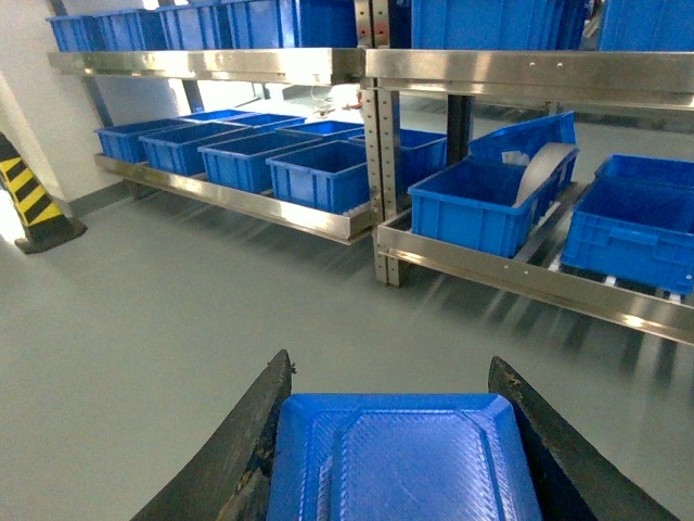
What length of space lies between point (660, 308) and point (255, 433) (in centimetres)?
126.1

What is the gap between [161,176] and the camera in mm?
2173

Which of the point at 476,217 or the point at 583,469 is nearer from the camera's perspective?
the point at 583,469

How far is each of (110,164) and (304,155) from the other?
4.270ft

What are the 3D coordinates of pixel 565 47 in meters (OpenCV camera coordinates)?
(0.524, -0.553, 1.072)

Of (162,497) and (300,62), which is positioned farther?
(300,62)

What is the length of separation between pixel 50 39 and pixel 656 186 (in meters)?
2.90

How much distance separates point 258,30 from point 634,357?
1614 millimetres

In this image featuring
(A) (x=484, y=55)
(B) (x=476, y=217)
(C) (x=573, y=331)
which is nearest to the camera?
(A) (x=484, y=55)

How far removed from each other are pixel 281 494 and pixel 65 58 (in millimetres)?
2812

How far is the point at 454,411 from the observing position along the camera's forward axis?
7.5cm

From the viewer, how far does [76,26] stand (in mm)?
2078

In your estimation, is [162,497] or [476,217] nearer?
[162,497]

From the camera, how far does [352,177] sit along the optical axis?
63.31 inches

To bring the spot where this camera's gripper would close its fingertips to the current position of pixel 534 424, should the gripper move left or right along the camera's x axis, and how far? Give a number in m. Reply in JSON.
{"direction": "right", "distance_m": 0.037}

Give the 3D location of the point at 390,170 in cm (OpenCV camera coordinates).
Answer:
(12.5, -34.2, 150.7)

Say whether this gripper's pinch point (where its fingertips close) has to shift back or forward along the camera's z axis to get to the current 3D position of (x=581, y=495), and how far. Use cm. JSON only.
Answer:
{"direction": "back", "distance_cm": 3.9}

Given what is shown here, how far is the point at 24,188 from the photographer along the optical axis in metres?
2.26

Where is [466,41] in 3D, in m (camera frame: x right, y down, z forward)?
(0.274, -0.557, 1.056)

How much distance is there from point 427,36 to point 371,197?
0.61 meters

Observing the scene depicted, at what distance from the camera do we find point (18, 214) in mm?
2266

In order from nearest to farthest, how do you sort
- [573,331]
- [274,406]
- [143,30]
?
[274,406]
[573,331]
[143,30]

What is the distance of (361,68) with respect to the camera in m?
1.31

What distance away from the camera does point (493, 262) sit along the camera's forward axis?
1285 millimetres

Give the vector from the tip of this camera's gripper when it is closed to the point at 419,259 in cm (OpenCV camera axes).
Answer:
(20.4, -5.4, 134.5)

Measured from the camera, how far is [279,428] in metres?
0.07

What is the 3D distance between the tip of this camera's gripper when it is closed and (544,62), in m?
1.06
